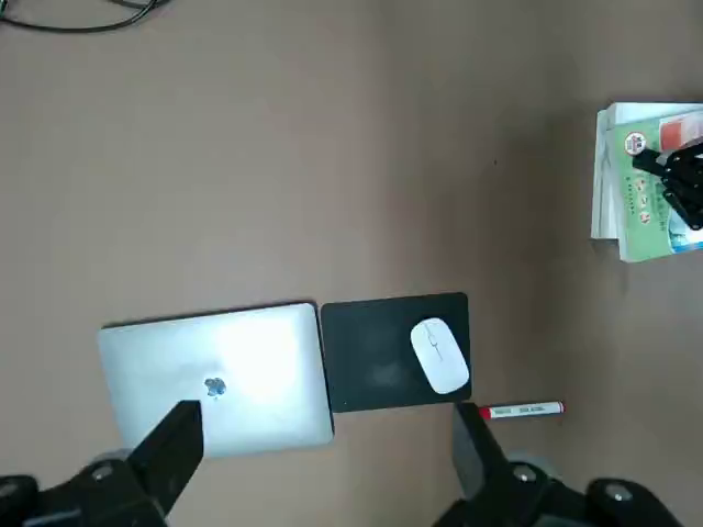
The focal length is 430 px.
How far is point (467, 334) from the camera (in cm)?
60.6
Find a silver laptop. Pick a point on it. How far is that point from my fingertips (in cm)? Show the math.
Where the fingertips would meet: at (330, 407), depth ≈ 15.6 cm
Silver laptop: at (249, 365), depth ≈ 60.0 cm
Forward = object depth − fingertip depth = 60.0 − 15.6 = 44.4 cm
Right of the fingertips ≈ -13.7 cm
Down from the fingertips ≈ 8.4 cm
Distance = √(forward² + right² + down²) = √(44.4² + (-13.7)² + 8.4²) = 47.2 cm
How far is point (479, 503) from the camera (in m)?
0.08
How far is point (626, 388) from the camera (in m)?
0.63
